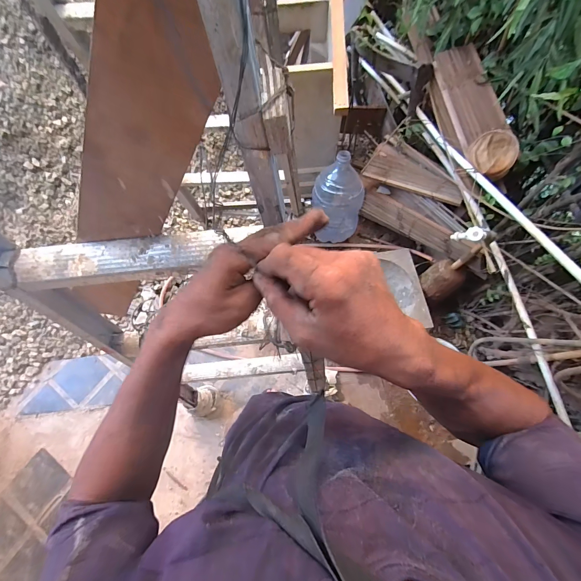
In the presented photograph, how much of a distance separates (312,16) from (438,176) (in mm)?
856

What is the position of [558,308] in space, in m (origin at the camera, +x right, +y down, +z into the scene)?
(0.971, 0.064, 1.091)

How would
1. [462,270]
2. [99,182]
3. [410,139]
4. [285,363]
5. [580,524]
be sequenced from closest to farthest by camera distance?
1. [580,524]
2. [99,182]
3. [285,363]
4. [462,270]
5. [410,139]

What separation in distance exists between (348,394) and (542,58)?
4.384 feet

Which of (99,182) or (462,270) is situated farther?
(462,270)

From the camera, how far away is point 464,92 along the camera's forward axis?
3.698 feet

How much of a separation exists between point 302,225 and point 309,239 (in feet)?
4.705

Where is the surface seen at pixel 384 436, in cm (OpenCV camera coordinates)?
(10.2, 15.8, 32.6)

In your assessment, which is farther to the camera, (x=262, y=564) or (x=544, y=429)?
(x=544, y=429)

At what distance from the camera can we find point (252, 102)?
0.220 meters

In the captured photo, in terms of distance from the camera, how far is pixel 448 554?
169 mm

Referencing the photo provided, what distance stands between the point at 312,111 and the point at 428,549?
142.9 centimetres

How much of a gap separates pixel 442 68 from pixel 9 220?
201.0cm

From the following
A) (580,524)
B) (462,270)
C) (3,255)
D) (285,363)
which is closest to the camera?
(580,524)

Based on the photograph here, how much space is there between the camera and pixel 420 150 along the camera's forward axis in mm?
1491

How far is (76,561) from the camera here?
0.768 ft

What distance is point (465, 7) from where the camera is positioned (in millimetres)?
1103

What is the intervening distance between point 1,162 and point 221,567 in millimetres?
1910

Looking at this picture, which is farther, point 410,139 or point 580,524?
point 410,139

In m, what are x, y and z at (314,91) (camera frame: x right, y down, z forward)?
(0.096, -0.803, 1.213)

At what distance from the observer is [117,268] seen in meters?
0.401

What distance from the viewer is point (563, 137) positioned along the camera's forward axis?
0.915m

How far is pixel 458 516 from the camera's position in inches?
7.76
